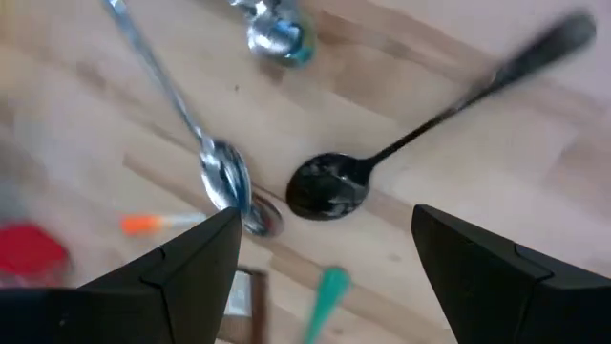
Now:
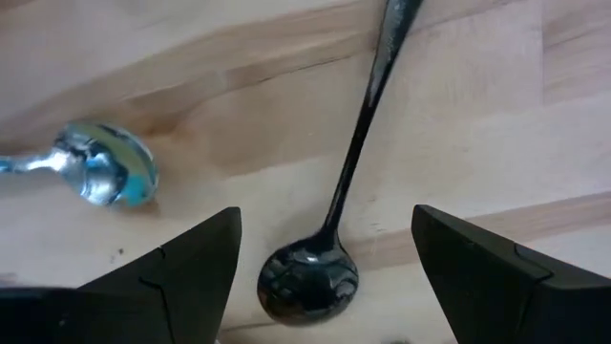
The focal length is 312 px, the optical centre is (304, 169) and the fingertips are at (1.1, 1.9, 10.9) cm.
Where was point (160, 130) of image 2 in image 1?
[324, 39]
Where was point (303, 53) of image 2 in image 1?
[432, 58]
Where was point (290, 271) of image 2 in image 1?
[317, 178]
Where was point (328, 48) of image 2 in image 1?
[446, 66]
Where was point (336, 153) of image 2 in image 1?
[405, 126]
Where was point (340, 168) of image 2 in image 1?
[400, 136]
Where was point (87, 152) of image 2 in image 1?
[285, 20]
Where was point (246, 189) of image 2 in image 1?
[337, 108]
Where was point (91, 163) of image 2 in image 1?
[283, 30]
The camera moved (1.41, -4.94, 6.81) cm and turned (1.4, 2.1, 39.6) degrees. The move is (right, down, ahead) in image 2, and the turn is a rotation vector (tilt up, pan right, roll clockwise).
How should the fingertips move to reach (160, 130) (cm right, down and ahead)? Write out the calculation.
Match in image 1: (324, 39)
Lens distortion: small
With the camera's turn undone = (324, 39) rotated by (-1.4, -2.1, -39.6) degrees = (229, 68)
Disparity in x = 229 - 160 = 69 px
Pixels from centre = 229 - 304 = -75 px
Depth = (focal length * move right - pixels from centre * move ahead) / disparity = (312 * 1.41 - (-75) * 6.81) / 69 = (439.92 - (-510.75)) / 69 = 950.67 / 69 = 13.8 cm
Right of the camera = (x - centre x) * depth / focal length = (160 - 304) * 13.8 / 312 = -6.4 cm
Down from the camera = (y - centre y) * depth / focal length = (130 - 169) * 13.8 / 312 = -1.7 cm
From the fingertips = (right, down, depth) - fingertips = (-6.4, -1.7, 13.8) - (1.1, 1.9, 10.9) = (-7.5, -3.6, 2.9) cm
Between the fingers? no
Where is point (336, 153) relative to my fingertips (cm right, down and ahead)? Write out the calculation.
Match in image 1: (405, 126)
Lens distortion: small
With the camera's turn undone = (405, 126) rotated by (-1.4, -2.1, -39.6) degrees = (346, 84)
Disparity in y = 84 - 153 = -69 px
Pixels from centre = 84 - 169 = -85 px
Depth = (focal length * move down - pixels from centre * move ahead) / disparity = (312 * (-4.94) - (-85) * 6.81) / (-69) = (-1541.28 - (-578.85)) / (-69) = -962.43 / (-69) = 13.9 cm
Right of the camera = (x - centre x) * depth / focal length = (336 - 304) * 13.9 / 312 = 1.4 cm
Down from the camera = (y - centre y) * depth / focal length = (153 - 169) * 13.9 / 312 = -0.7 cm
From the fingertips = (right, down, depth) - fingertips = (1.4, -0.7, 13.9) - (1.1, 1.9, 10.9) = (0.3, -2.6, 3.0) cm
Between the fingers? no
